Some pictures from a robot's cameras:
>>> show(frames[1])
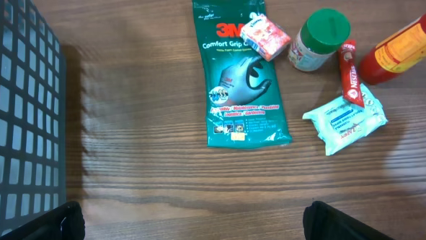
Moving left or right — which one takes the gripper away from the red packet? left
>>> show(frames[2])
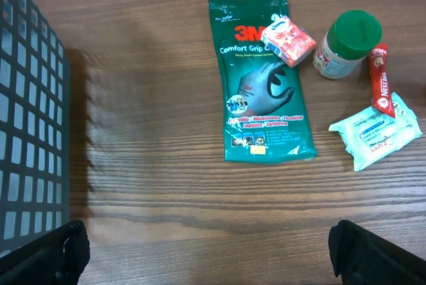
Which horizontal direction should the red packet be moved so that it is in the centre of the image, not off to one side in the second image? left
